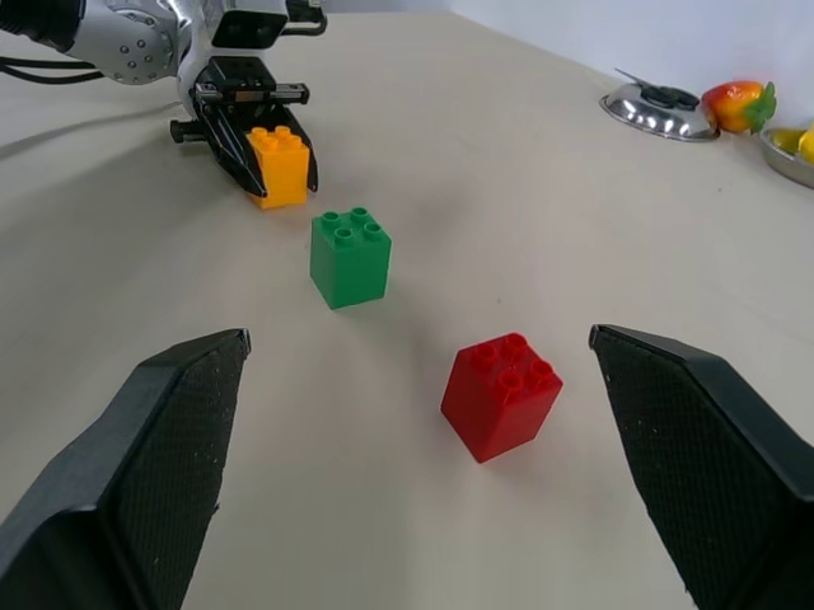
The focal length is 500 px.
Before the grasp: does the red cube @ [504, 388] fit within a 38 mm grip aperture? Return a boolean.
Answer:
false
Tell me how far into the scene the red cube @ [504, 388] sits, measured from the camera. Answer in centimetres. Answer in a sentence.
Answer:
The red cube @ [504, 388] appears at a camera distance of 18.7 cm.
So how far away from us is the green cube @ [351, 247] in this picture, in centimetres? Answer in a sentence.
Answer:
From the lens, the green cube @ [351, 247] is about 24.4 cm away.
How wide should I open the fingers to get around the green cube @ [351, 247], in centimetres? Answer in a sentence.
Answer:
The physical width of the green cube @ [351, 247] comes out to 4.2 cm.
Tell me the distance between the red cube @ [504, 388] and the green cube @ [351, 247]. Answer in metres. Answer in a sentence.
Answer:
From the red cube @ [504, 388] to the green cube @ [351, 247] it is 0.103 m.
